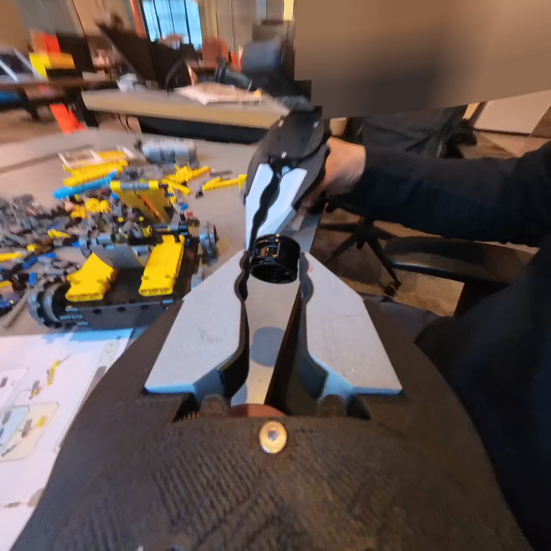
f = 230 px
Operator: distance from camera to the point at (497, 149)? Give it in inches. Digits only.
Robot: 138
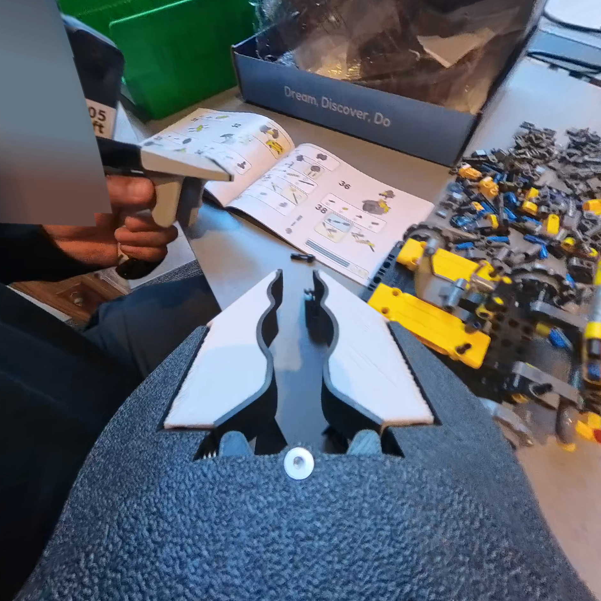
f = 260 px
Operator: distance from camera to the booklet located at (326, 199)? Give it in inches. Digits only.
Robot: 11
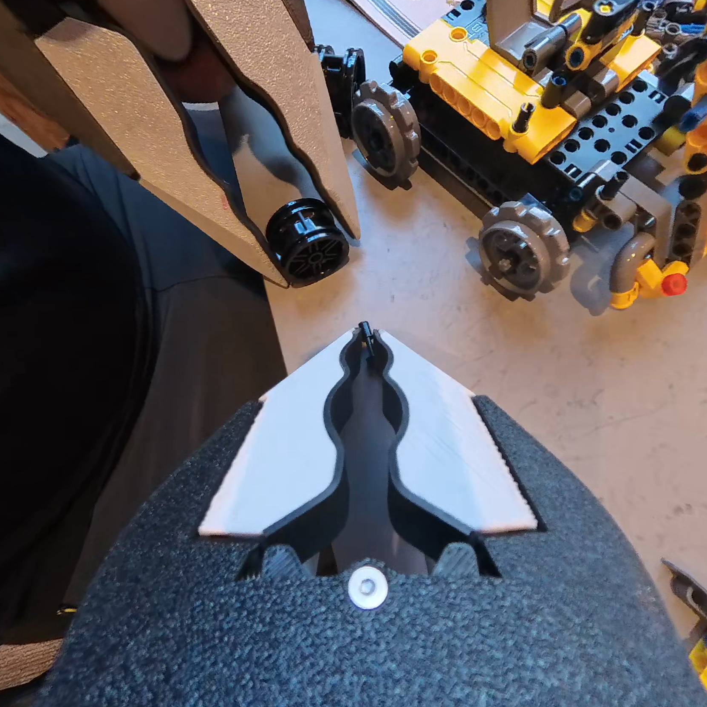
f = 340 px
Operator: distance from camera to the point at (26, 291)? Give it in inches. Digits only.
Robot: 8
